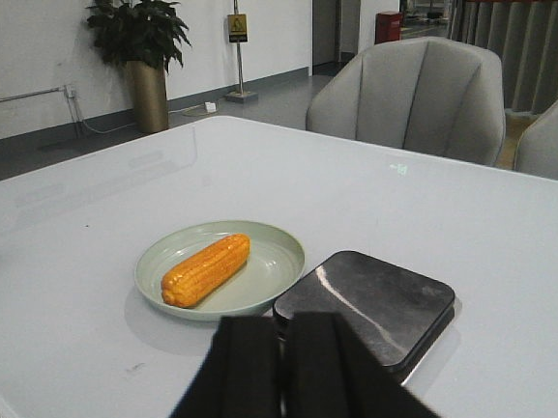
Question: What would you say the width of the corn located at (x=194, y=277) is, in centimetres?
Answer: 4.5 centimetres

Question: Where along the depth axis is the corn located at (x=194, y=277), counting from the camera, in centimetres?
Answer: 50.0 centimetres

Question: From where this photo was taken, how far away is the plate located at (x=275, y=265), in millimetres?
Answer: 573 millimetres

